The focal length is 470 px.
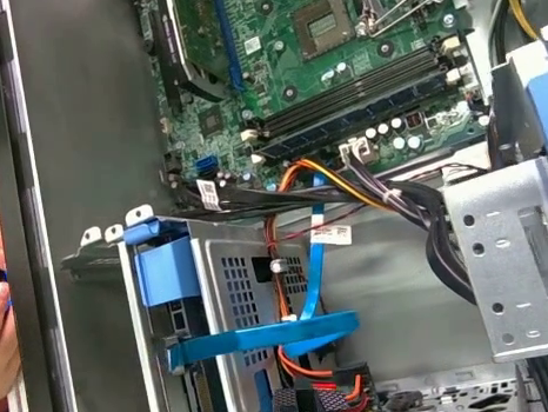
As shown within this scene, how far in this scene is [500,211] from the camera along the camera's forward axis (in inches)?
6.04

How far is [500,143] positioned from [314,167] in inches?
4.26

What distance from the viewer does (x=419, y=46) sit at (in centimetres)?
31.8

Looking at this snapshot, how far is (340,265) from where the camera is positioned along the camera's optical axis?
34.7cm

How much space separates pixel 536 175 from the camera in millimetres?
150

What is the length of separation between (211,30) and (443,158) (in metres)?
0.20

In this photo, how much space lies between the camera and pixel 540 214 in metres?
0.15

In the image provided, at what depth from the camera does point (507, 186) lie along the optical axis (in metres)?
0.15

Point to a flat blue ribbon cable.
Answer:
[267,339]

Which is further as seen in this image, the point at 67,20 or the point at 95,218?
the point at 67,20

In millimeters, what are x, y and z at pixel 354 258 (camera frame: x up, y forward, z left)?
(-39, 343, -59)

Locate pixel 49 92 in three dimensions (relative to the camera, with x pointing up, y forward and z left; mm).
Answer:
(69, 289, 137)

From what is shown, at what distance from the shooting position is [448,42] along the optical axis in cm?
29.1

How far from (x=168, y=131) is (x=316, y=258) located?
0.19 m

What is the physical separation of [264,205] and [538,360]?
0.17 metres

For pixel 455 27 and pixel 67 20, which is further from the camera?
pixel 67 20

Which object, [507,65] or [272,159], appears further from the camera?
[272,159]

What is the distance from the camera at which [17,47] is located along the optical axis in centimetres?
27.1
